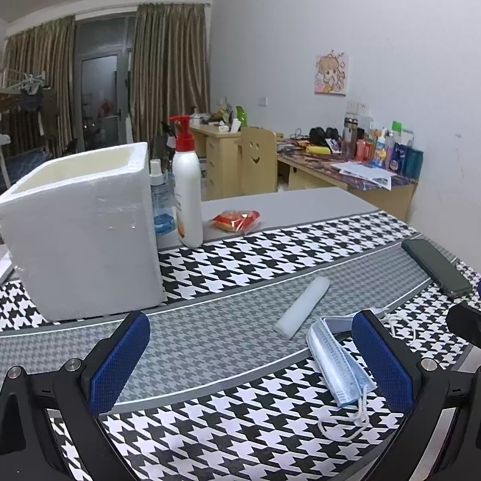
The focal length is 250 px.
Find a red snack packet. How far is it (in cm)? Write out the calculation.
Position in the image: (231, 221)
Edge pixels: (211, 221), (258, 222)
Span in pixels = √((258 - 211)² + (222 - 221)²) = 47 px
Actual span ≈ 8.4 cm
Distance from the camera = focal length · actual span / span in pixels = 250 · 8.4 / 47 = 44.7 cm
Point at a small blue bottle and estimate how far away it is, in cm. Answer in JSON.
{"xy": [160, 196], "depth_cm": 37.6}
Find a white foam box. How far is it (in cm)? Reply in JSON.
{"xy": [74, 223], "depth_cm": 18.0}
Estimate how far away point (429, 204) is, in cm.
96.3
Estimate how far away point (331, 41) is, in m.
1.152
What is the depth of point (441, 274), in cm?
31.6
